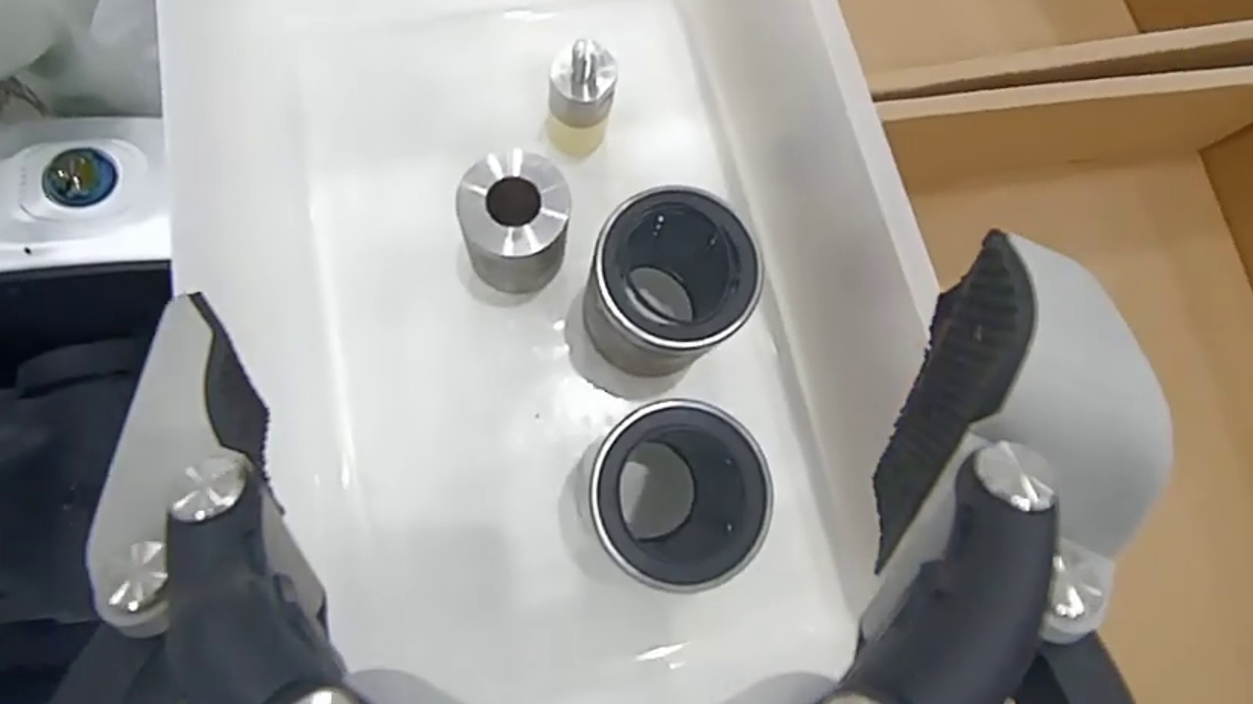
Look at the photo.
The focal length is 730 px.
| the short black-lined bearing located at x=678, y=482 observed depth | 23.2 cm |
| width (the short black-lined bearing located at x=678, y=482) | 5.2 cm |
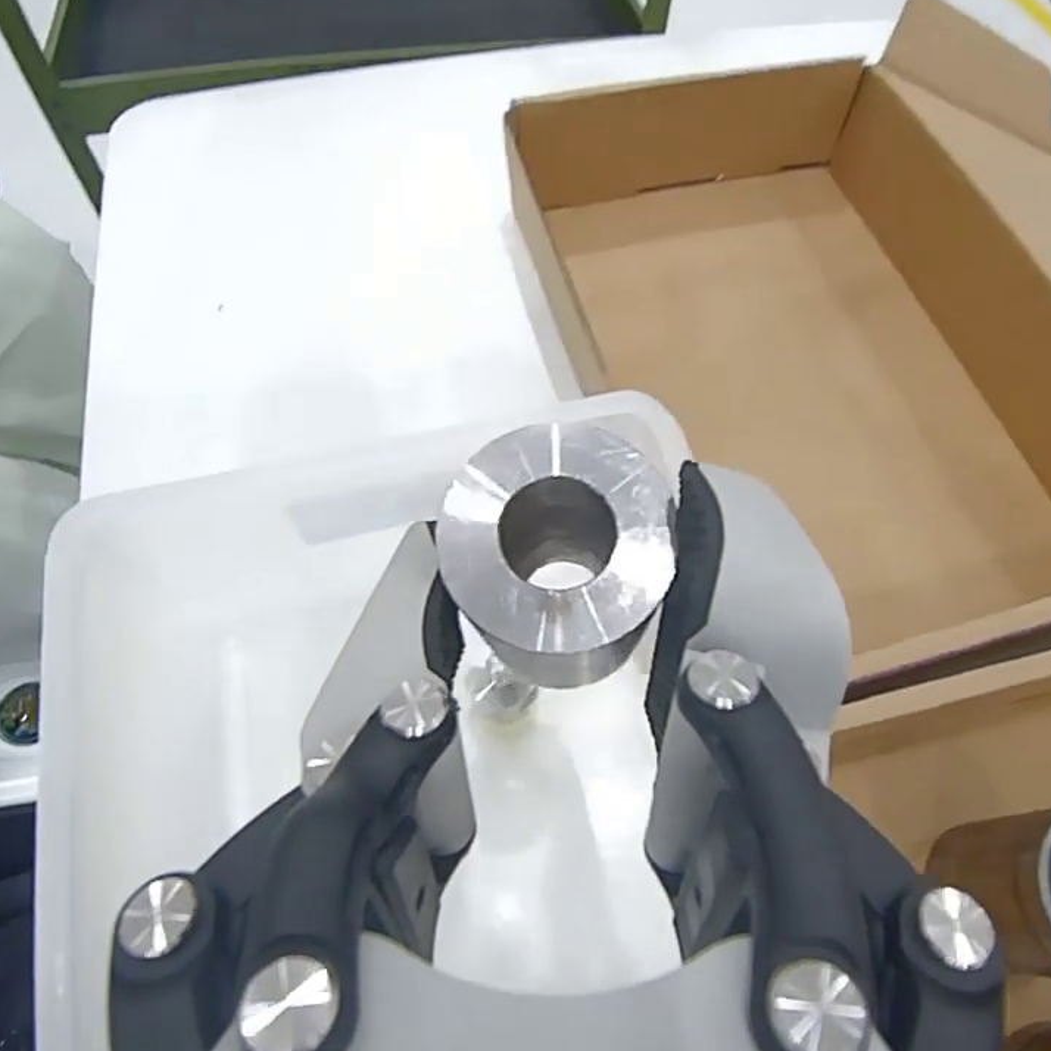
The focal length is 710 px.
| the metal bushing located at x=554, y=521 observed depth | 12.4 cm |
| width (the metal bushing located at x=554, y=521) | 3.9 cm |
